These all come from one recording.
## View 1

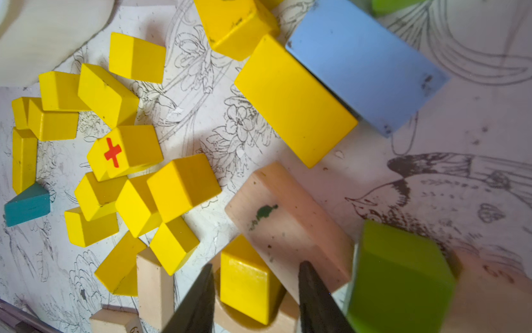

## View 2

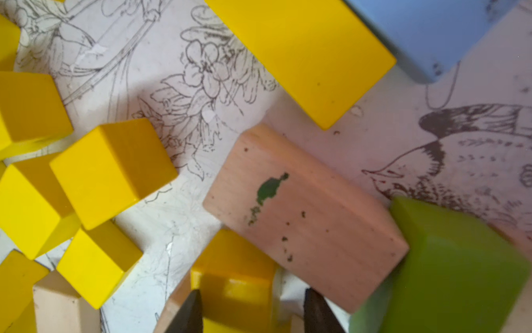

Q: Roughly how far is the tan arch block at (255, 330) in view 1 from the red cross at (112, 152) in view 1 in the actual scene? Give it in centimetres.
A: 14.1 cm
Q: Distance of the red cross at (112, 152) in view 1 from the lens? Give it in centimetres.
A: 15.0 cm
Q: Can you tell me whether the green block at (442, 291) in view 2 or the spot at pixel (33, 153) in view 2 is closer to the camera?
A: The green block at (442, 291) in view 2
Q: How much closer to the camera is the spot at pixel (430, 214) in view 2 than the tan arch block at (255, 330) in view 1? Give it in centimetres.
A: 2.7 cm
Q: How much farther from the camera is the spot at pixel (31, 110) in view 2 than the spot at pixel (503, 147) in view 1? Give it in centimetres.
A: 2.2 cm
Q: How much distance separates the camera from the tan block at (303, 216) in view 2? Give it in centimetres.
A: 8.5 cm
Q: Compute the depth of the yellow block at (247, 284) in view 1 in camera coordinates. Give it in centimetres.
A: 11.7 cm
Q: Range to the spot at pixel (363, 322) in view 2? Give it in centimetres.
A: 10.5 cm
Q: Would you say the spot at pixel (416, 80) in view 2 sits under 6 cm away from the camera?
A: No
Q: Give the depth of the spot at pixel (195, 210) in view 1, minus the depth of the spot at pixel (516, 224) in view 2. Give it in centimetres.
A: 6.4 cm
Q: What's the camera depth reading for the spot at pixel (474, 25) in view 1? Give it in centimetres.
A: 8.5 cm
